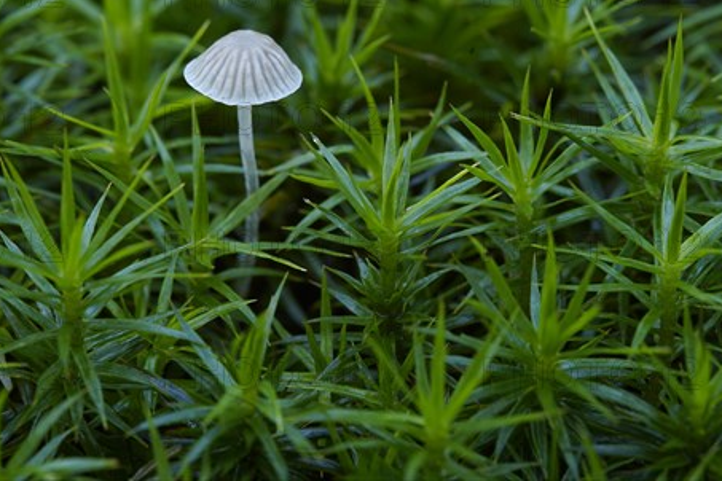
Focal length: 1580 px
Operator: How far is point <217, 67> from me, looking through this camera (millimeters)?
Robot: 176 millimeters.
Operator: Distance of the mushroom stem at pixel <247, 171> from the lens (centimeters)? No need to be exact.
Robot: 18 centimeters.
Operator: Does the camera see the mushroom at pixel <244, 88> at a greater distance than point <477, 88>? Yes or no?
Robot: No.
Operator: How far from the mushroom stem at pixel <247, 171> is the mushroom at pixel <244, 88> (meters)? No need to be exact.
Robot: 0.01 meters.
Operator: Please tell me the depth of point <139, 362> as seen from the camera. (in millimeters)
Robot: 167 millimeters.
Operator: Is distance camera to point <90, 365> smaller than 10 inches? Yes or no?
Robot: Yes.
